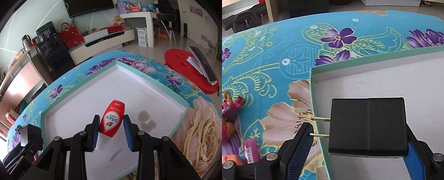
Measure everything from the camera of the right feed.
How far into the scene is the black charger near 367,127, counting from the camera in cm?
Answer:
Approximately 9.5 cm
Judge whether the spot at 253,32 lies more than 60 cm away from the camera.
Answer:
Nope
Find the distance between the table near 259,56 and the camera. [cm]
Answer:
Approximately 26.9 cm
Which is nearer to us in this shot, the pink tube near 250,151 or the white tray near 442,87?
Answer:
The pink tube
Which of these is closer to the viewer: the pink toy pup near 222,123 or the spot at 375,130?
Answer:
The spot at 375,130
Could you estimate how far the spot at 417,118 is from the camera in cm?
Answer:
Approximately 18.9 cm
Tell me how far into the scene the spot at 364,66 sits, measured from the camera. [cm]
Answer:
Approximately 23.2 cm
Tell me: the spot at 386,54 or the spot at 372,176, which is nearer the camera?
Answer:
The spot at 372,176
